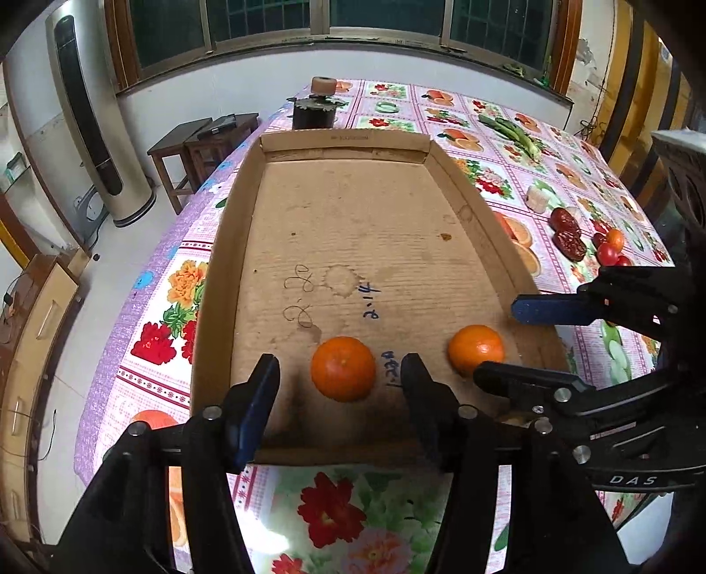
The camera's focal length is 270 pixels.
Between the shallow cardboard tray at column 230, row 230 and the dark jar at column 312, row 112, the one more in the foreground is the shallow cardboard tray.
Comparing how far the spot at pixel column 124, row 349 and the spot at pixel column 391, row 198 are from the camera, the nearer is the spot at pixel column 124, row 349.
From the viewpoint of this photo, the flowered tablecloth at column 146, row 309 is 17cm away.
Taking depth into account, the flowered tablecloth at column 146, row 309 and the shallow cardboard tray at column 230, row 230 are 9cm apart.
Seen from the camera, the spot at pixel column 204, row 158 lies at a depth of 117cm.
Between the spot at pixel column 124, row 349 and the dark jar at column 312, row 112, the distance is 33cm.
Checking the spot at pixel column 501, row 101 against the spot at pixel column 515, row 427, the one with less depth is the spot at pixel column 515, row 427.
